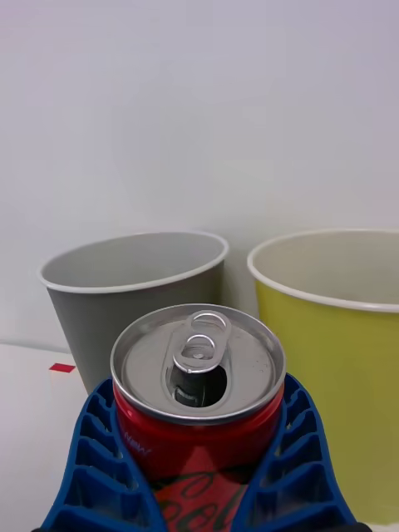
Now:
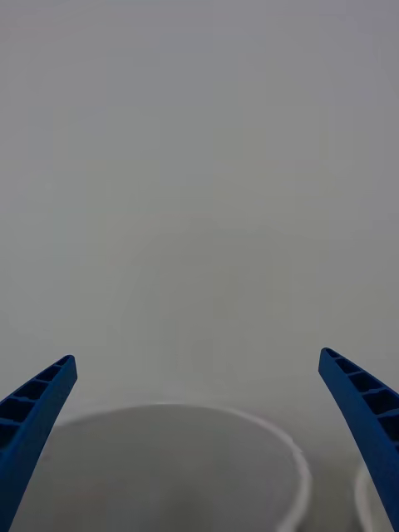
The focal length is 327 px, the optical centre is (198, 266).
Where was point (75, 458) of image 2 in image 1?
[84, 257]
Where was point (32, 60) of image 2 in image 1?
out of view
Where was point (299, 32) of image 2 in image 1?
out of view
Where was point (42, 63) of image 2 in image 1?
out of view
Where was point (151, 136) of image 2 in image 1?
out of view
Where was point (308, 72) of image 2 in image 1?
out of view
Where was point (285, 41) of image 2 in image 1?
out of view
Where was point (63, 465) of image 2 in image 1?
[77, 261]
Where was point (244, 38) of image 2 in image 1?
out of view
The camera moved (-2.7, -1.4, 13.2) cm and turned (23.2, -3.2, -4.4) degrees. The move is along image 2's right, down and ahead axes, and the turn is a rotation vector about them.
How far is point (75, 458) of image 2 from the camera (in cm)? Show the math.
Same point in image 1: (84, 257)
Lens distortion: small
With the camera's turn undone = (84, 257) rotated by (-23.2, 3.2, 4.4) degrees = (93, 385)
Shift in y = 385 − 458 = -73 px
Pixels from centre = 385 − 266 = 119 px
Depth = (focal length × move down − pixels from centre × move ahead) ÷ shift = (327 × (-1.4) − 119 × 13.2) ÷ (-73) = (-457.8 − 1570.8) ÷ (-73) = -2028.6 ÷ (-73) = 27.8 cm
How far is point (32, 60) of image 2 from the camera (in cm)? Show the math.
Same point in image 1: out of view, so can't triangulate
Estimated depth ≈ 38.3 cm
